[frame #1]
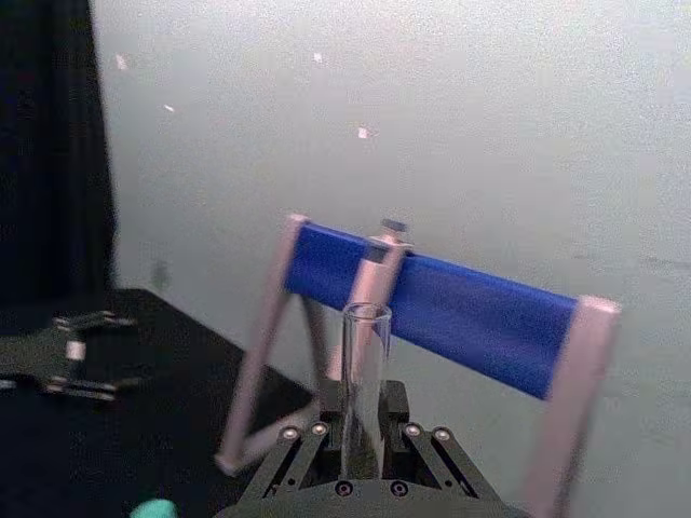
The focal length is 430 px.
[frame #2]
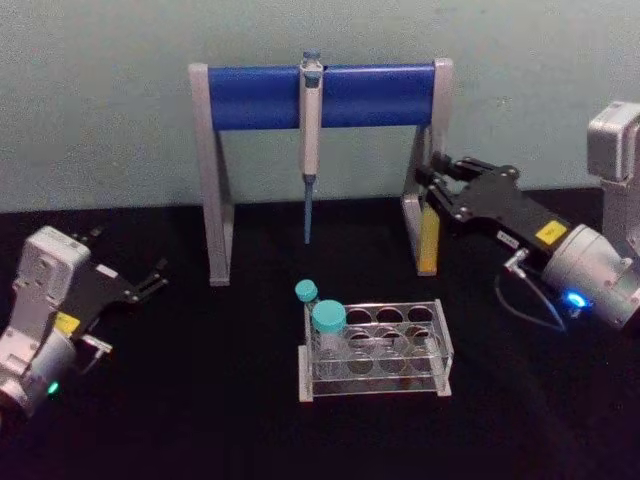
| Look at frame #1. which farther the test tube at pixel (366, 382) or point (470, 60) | point (470, 60) |
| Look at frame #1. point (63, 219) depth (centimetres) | 93 |
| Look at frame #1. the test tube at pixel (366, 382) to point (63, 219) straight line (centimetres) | 101 |
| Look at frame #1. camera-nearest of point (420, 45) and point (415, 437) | point (415, 437) |
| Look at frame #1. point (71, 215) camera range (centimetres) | 92 |
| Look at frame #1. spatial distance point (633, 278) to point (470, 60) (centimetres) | 24 |
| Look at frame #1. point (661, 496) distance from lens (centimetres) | 35 |
